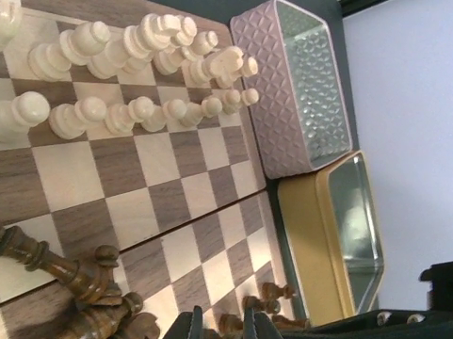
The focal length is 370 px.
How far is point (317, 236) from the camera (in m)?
0.389
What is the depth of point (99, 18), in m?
0.199
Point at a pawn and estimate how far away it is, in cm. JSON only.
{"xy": [9, 121], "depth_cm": 14.1}
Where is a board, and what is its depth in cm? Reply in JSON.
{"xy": [173, 196], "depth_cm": 22.9}
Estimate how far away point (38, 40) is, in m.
0.167
